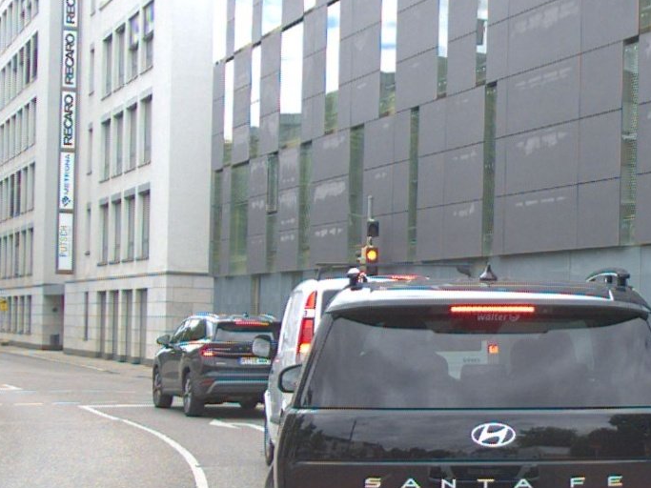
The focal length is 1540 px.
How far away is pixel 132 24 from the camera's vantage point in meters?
64.3

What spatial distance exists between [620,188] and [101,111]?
47511 mm

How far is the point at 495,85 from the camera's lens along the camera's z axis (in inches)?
1186

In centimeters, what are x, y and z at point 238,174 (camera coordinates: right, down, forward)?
(-262, -201, 4827)

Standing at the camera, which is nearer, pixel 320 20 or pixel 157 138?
pixel 320 20

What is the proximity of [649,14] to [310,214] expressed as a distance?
1787 centimetres

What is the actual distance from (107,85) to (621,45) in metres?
46.8

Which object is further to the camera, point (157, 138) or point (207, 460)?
point (157, 138)

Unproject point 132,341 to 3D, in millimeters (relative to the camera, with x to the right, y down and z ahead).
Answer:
(-7659, 3766, 63642)

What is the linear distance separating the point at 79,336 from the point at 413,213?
137 feet

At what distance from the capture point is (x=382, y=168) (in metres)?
35.7

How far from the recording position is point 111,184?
67.0 metres

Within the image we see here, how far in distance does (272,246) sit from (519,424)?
128 feet

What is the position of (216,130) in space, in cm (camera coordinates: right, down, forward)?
(-384, -390, 5697)

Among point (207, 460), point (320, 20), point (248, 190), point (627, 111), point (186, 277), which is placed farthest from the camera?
point (186, 277)

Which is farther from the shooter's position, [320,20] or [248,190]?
[248,190]

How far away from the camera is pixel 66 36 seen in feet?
244

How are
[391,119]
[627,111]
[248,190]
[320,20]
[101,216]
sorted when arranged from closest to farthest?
[627,111]
[391,119]
[320,20]
[248,190]
[101,216]

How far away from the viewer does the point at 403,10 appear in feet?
114

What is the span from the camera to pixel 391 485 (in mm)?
5721

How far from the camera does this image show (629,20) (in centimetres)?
2479

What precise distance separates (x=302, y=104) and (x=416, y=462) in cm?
3579

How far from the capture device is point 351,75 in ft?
124
